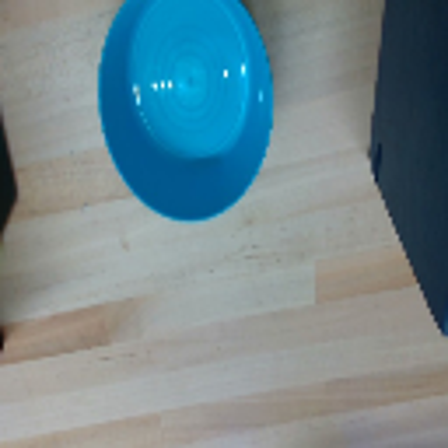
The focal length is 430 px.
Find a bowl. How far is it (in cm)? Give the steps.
Pixel: (190, 141)
Endpoints: (99, 110), (271, 110)
Apparent size = 271 - 99 = 172 px
True size ≈ 12.4 cm
Distance from the camera = focal length * true size / apparent size = 430 * 12.4 / 172 = 31.0 cm
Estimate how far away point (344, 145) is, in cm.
34.8
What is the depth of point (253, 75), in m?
0.323
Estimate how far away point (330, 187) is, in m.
0.359
